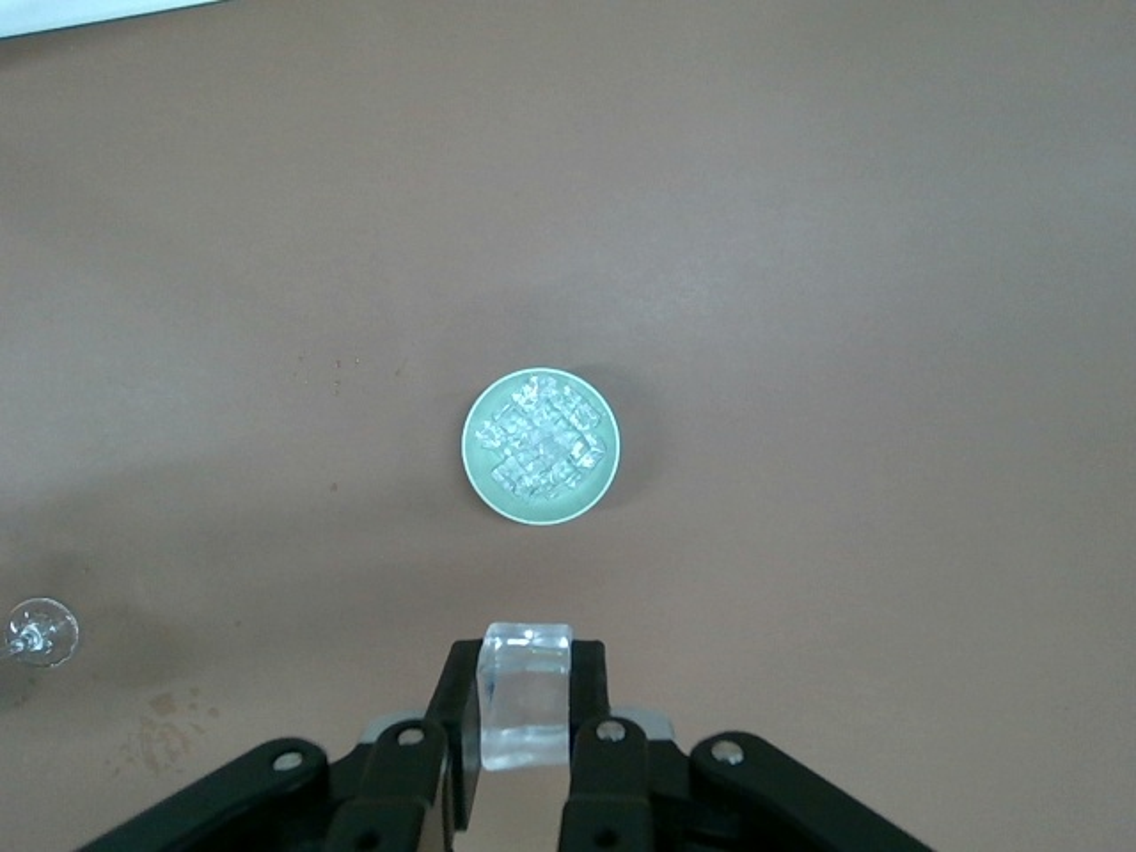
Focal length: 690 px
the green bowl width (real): 13 cm
